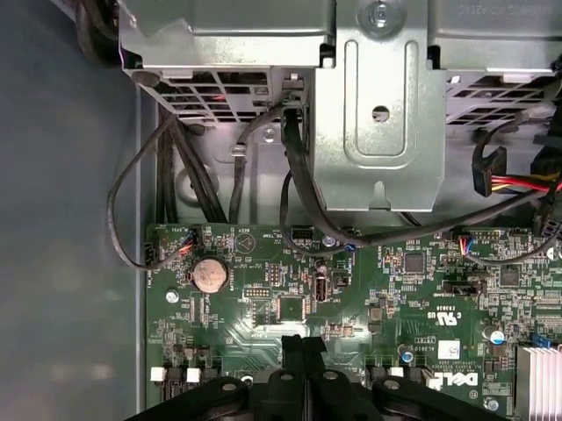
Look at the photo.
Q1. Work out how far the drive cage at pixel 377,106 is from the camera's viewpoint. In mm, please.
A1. Approximately 126 mm.

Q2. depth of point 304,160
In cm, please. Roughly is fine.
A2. It's roughly 14 cm from the lens.

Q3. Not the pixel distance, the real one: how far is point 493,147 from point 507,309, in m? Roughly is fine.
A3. They're about 0.10 m apart.

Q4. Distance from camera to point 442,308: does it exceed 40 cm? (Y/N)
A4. N

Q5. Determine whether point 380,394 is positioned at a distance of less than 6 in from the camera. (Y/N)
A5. Y

